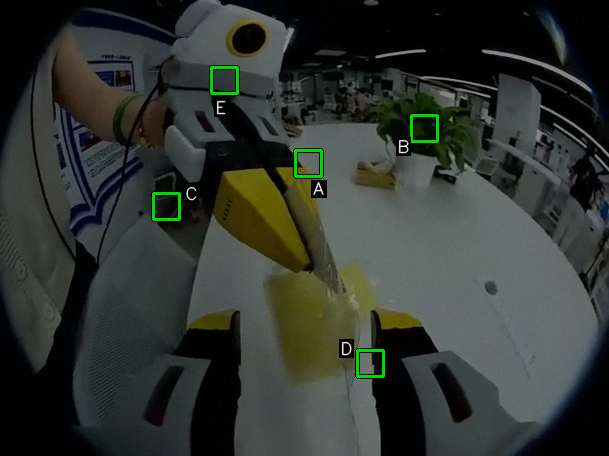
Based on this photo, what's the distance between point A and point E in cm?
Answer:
about 74.4cm
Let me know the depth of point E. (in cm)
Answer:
about 10.0cm
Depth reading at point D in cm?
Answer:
about 22.4cm
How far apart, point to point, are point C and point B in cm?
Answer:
about 249.8cm
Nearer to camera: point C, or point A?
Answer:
point A
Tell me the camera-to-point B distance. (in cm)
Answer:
about 45.3cm
